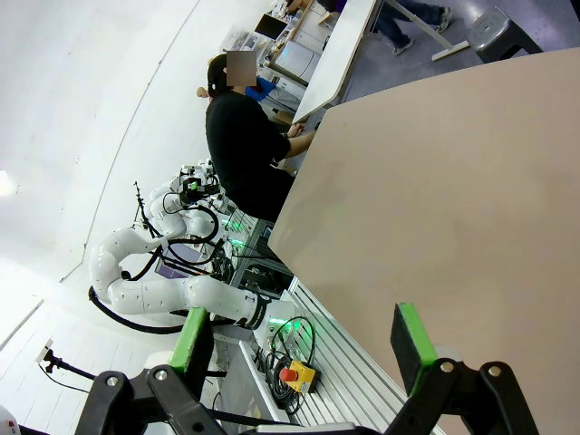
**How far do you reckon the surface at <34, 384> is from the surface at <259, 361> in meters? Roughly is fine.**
roughly 2.3 metres

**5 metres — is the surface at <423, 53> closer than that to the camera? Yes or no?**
yes

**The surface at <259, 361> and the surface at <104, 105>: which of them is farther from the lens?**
The farther one is the surface at <104, 105>.

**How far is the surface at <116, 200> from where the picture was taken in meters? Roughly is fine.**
It's 4.7 metres away.

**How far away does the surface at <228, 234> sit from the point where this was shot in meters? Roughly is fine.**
The surface at <228, 234> sits about 2.3 metres away.

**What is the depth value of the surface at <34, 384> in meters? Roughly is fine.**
The camera is 1.9 metres from the surface at <34, 384>.

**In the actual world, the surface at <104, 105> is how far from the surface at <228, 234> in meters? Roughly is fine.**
It comes to 3.6 metres.

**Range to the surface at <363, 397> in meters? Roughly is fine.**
Somewhere near 0.7 metres.

